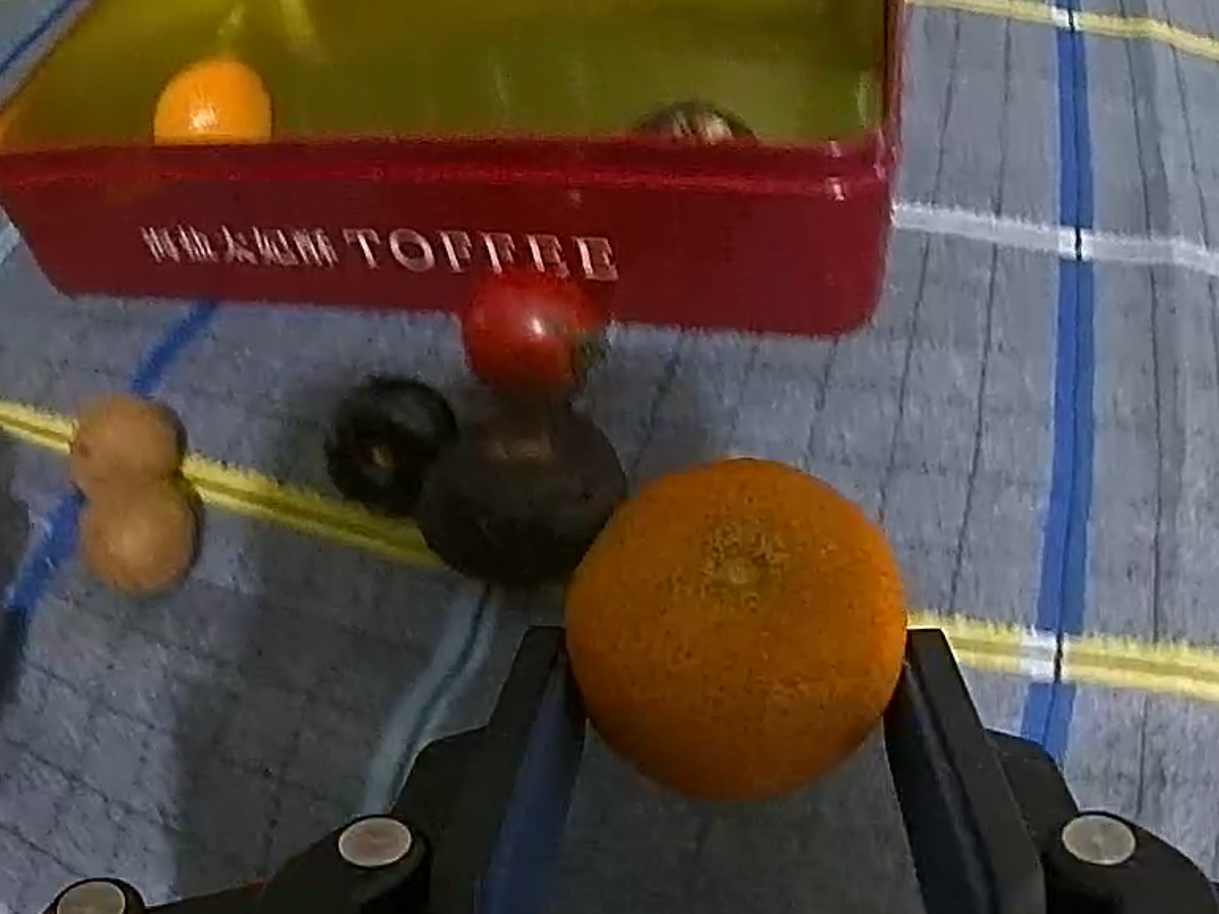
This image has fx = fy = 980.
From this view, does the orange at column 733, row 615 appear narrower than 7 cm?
Yes.
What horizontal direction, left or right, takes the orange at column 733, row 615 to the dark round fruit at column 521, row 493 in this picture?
Left.
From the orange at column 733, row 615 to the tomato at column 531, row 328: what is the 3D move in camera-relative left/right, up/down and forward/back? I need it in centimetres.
3.9 cm to the left, 3.8 cm up, 8.6 cm forward.
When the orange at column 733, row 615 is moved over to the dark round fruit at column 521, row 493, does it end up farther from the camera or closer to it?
Farther.
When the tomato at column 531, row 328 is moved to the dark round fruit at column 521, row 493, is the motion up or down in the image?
Down.
